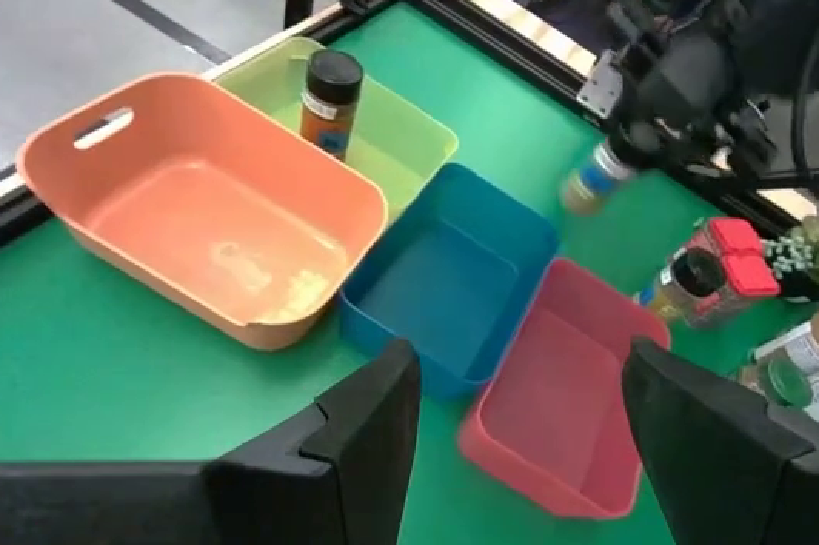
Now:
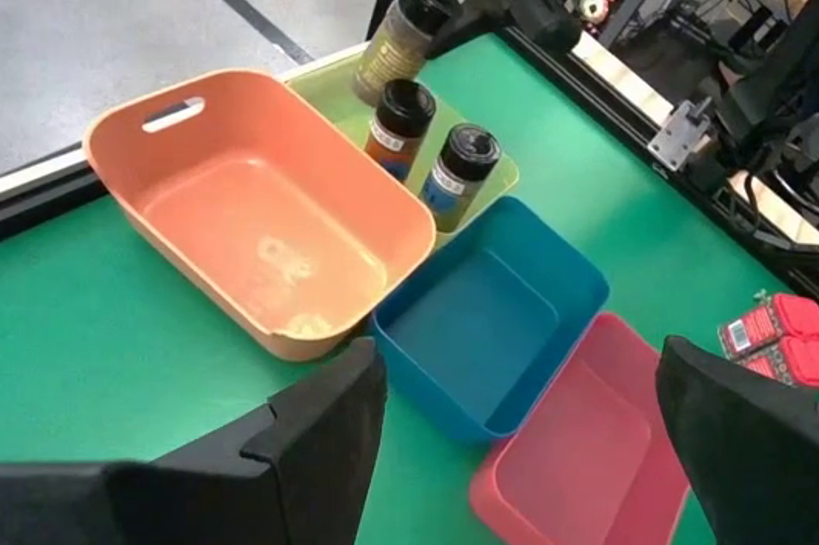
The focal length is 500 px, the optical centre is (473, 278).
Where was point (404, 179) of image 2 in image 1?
[344, 153]
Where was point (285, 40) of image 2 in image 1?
[196, 40]
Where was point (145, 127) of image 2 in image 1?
[77, 144]
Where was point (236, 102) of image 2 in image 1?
[166, 107]
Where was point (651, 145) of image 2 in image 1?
[580, 96]
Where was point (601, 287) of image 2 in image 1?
[552, 236]
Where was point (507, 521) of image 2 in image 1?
[497, 457]
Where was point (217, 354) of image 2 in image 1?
[196, 355]
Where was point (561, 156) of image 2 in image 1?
[495, 118]
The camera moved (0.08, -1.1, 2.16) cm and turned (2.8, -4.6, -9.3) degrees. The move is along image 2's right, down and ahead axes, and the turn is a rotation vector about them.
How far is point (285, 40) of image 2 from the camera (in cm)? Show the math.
In image 1: (196, 40)
Lens distortion: small
Corrected for the turn = (196, 40) rotated by (-2.8, 4.6, 9.3) degrees = (289, 41)
Parallax in x = 289 − 285 = 4 px, too small to triangulate
Depth by eye ≈ 176.3 cm
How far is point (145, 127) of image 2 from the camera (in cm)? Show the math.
In image 1: (77, 144)
Lens distortion: small
Corrected for the turn = (77, 144) rotated by (-2.8, 4.6, 9.3) degrees = (166, 122)
Parallax in x = 166 − 145 = 21 px
Pixels from centre = 166 − 473 = -307 px
Depth = (focal length × move right − pixels from centre × move ahead) ÷ parallax = (500 × 0.08 − (-307) × 2.16) ÷ 21 = (40 − (-663.12)) ÷ 21 = 703.12 ÷ 21 = 33.5 cm
